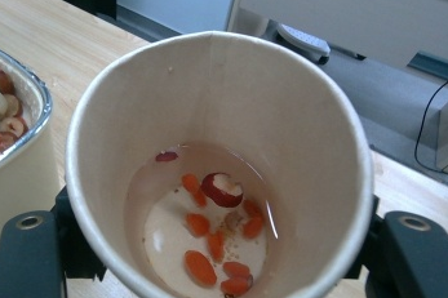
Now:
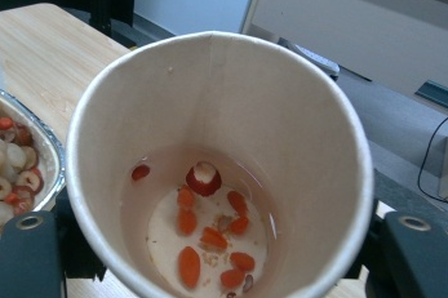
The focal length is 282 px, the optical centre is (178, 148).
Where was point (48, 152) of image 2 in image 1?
[31, 96]
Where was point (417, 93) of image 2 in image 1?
[409, 65]
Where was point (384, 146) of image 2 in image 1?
[379, 122]
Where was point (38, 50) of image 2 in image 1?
[21, 30]
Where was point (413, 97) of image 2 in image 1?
[406, 69]
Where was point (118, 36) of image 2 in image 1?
hidden
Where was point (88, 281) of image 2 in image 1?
hidden
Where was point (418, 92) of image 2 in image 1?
[411, 64]
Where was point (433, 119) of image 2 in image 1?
[425, 92]
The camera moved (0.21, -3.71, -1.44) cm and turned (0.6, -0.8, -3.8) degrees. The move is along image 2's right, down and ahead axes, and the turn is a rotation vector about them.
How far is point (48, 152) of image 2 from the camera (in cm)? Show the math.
In image 1: (31, 96)
Lens distortion: small
Without the rotation = (31, 96) rotated by (-0.6, 0.8, 3.8) degrees = (40, 90)
Shift in y = 90 - 152 = -62 px
Pixels from centre = 90 - 148 = -58 px
Depth = (focal length · move down - pixels from centre · move ahead) / shift = (282 · (-3.71) - (-58) · (-1.44)) / (-62) = (-1046.22 - 83.52) / (-62) = -1129.74 / (-62) = 18.2 cm
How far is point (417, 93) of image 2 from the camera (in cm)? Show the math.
In image 1: (409, 65)
Lens distortion: small
Without the rotation = (409, 65) rotated by (-0.6, 0.8, 3.8) degrees = (420, 83)
Shift in y = 83 - 93 = -10 px
Pixels from centre = 83 - 148 = -65 px
Depth = (focal length · move down - pixels from centre · move ahead) / shift = (282 · (-3.71) - (-65) · (-1.44)) / (-10) = (-1046.22 - 93.6) / (-10) = -1139.82 / (-10) = 114.0 cm
